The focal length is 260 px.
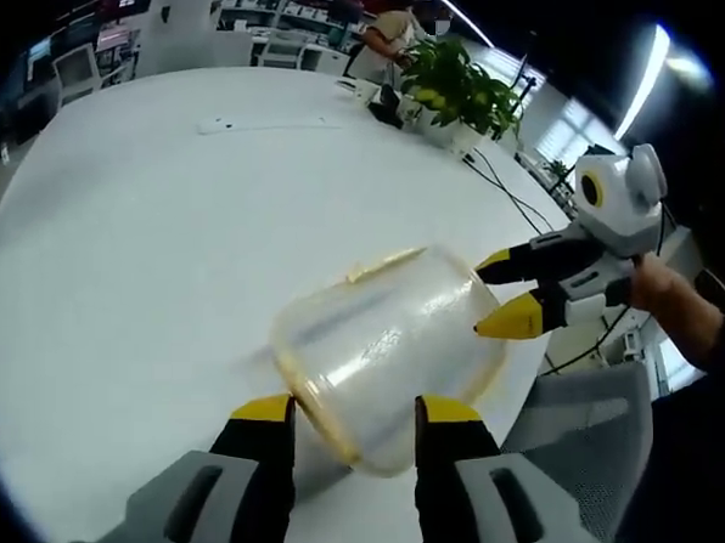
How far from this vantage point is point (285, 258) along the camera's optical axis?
0.234m

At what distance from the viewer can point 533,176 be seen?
244.1 cm

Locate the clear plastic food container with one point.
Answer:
[392, 343]

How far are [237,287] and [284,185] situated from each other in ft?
0.510

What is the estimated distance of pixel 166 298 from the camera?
0.162 meters

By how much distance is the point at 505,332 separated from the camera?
0.148m

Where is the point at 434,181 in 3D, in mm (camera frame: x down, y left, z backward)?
(-182, -147, -486)

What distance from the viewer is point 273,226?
0.251m

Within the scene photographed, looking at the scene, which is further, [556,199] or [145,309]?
[556,199]

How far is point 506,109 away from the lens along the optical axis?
514 mm

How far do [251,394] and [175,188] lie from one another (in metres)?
0.238

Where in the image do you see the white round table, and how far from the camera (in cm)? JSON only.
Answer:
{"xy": [155, 245], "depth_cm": 18.1}

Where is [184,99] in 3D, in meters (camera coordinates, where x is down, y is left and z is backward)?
(-0.380, 0.382, -0.361)

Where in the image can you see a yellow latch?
(383, 265)

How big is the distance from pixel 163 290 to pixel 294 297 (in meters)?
0.116

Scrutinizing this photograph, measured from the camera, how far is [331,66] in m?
2.404

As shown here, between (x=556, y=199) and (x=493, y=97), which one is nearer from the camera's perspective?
(x=493, y=97)

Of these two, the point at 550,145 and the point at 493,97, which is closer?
the point at 493,97

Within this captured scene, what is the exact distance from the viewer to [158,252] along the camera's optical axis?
17.9cm

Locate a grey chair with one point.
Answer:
(586, 416)

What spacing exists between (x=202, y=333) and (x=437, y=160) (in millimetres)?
610
